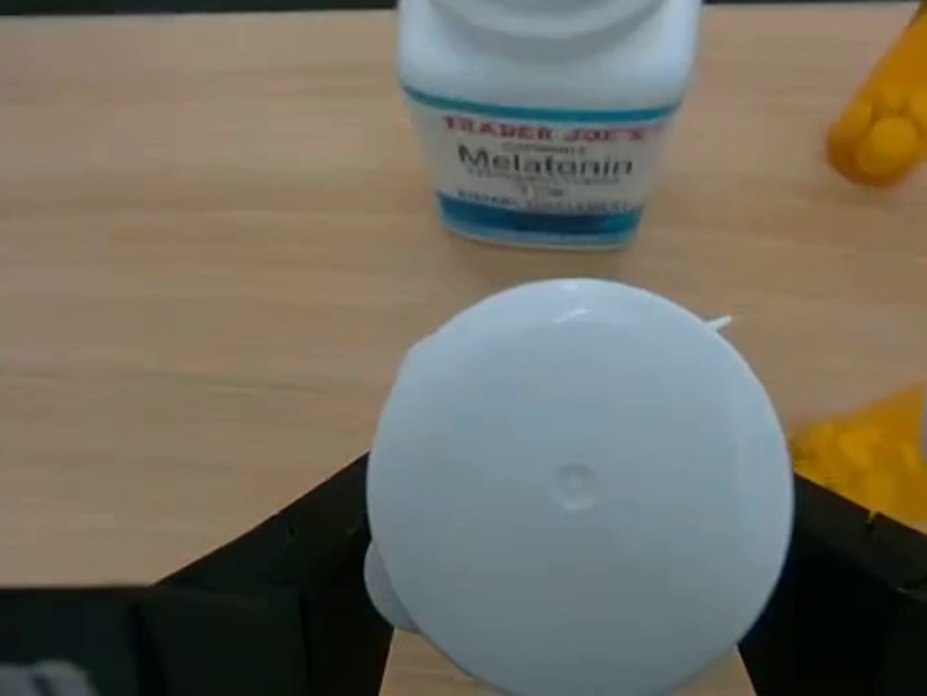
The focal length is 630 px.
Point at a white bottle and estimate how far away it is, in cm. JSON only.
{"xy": [543, 78], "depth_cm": 9.5}
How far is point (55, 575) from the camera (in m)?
0.14
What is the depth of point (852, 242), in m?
0.15
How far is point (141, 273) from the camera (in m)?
0.16
